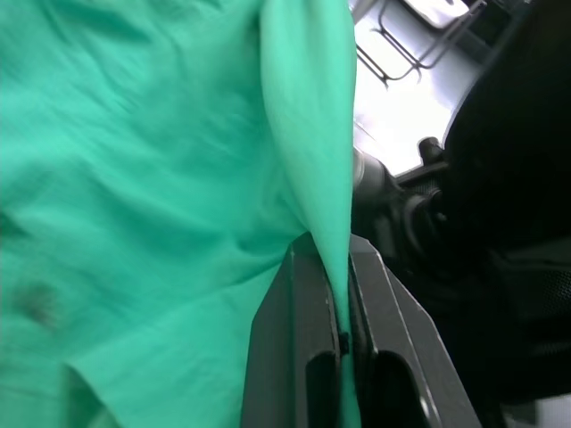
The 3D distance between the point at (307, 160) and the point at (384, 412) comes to 5.3 cm.
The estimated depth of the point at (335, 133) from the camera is 8.2 cm.
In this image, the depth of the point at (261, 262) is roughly 10.1 cm.
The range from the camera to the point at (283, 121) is 8.9 cm.
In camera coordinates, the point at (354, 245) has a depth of 7.6 cm.
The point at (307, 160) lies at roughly 8.1 cm from the camera.
